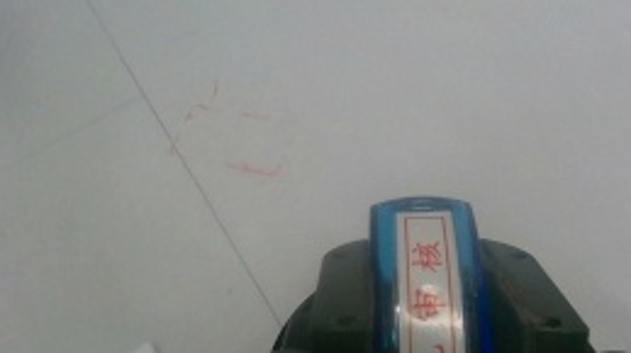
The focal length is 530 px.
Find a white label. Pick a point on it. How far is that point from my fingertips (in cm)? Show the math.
Where the fingertips would meet: at (418, 288), depth ≈ 11.2 cm
White label: at (432, 346), depth ≈ 8.6 cm
Forward = object depth - fingertip depth = 8.6 - 11.2 = -2.6 cm
Right of the fingertips ≈ 0.0 cm
Down from the fingertips ≈ 0.8 cm
Straight-line distance = √(forward² + right² + down²) = √((-2.6)² + 0.0² + 0.8²) = 2.7 cm
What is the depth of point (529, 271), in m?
0.092
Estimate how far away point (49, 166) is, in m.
0.192
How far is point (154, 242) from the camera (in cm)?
17.5
